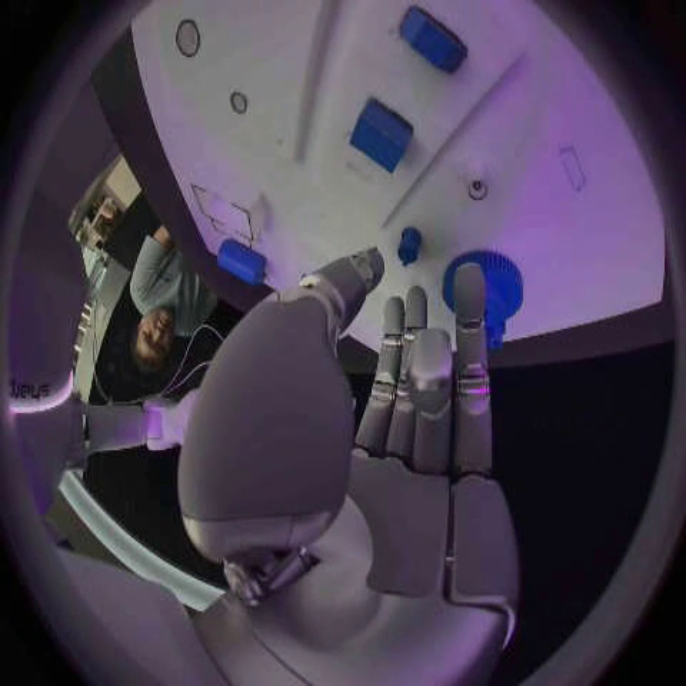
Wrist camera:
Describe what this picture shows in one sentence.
A grey robotic hand reaches toward a white surface with several blue objects on it, while a person is visible in the background on the left.

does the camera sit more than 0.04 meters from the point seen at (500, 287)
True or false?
True.

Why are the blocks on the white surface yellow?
The blocks on the white surface are blue, not yellow.

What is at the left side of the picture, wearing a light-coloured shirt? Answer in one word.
Person

